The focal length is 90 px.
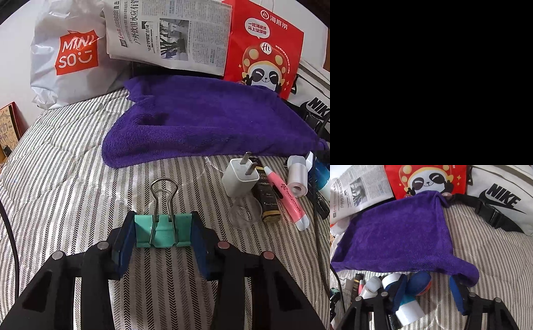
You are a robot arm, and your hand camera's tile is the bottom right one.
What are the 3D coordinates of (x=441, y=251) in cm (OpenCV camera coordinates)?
(1.4, 0.5, 12.6)

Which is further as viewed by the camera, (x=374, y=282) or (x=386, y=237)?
(x=386, y=237)

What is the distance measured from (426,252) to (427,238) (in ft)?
0.108

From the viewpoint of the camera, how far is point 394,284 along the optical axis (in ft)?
0.281

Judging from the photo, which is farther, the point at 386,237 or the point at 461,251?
the point at 386,237

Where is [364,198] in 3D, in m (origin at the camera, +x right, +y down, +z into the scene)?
(-0.229, -0.176, 0.221)

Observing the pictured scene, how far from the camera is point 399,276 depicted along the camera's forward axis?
123 millimetres

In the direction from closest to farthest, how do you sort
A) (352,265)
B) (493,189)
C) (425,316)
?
(425,316)
(352,265)
(493,189)

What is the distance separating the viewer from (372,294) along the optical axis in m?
0.112

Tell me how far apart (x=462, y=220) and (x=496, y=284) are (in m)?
0.157

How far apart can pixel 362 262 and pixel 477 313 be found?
184 mm

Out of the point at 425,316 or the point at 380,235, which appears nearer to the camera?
the point at 425,316

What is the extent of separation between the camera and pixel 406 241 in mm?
187

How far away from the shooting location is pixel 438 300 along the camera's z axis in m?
0.121

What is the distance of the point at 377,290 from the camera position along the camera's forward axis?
0.124m

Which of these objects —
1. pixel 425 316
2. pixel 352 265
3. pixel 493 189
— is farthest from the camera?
pixel 493 189

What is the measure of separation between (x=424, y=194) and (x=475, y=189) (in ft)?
0.495

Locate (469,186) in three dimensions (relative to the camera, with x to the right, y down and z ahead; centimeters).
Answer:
(11.4, -18.5, 21.8)

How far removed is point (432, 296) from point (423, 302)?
0.054ft

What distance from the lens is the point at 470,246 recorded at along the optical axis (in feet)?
0.547

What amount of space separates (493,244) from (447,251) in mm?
116

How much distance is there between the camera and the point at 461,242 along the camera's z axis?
0.574ft

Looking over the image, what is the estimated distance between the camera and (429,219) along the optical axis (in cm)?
21.4
